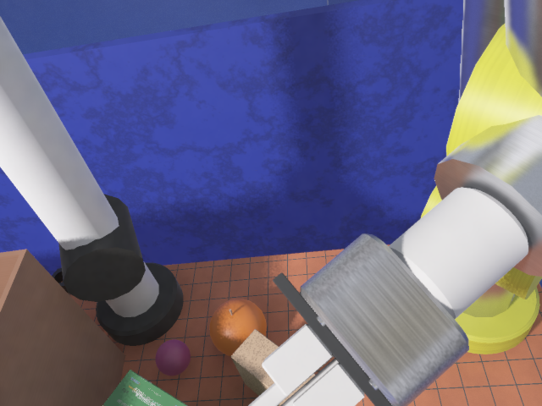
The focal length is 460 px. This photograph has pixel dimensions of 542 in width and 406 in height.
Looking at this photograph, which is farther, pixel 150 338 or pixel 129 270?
pixel 150 338

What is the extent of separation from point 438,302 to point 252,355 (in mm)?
295

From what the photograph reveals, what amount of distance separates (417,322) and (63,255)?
15.20 inches

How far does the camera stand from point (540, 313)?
1.676 ft

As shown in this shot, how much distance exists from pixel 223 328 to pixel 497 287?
0.284m

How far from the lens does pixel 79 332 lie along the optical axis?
46.7cm

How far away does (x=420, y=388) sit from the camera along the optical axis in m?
0.194

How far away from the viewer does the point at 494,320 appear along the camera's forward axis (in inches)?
18.84

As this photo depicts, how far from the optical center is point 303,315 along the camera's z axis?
0.208m

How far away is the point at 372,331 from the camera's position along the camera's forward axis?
0.638 feet

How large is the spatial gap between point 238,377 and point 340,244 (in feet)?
1.853

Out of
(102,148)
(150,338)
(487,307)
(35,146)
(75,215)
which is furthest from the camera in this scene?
(102,148)

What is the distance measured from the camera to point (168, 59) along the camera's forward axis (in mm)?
704

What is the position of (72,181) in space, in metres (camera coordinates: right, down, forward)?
(-0.179, -0.019, 0.411)

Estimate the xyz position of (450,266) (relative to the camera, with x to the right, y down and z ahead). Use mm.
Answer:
(77, 27, 197)

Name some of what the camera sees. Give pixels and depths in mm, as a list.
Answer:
- ball (173, 357): 509 mm

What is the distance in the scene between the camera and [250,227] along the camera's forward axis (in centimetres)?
100.0

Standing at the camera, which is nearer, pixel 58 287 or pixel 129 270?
pixel 58 287
